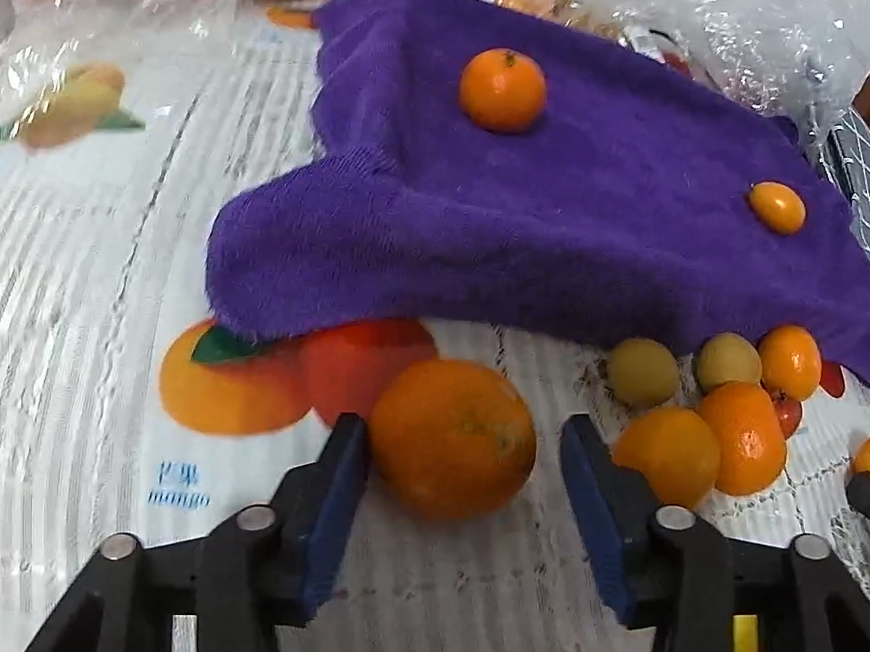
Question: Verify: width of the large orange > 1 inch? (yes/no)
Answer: yes

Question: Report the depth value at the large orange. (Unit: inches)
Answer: 4.0 inches

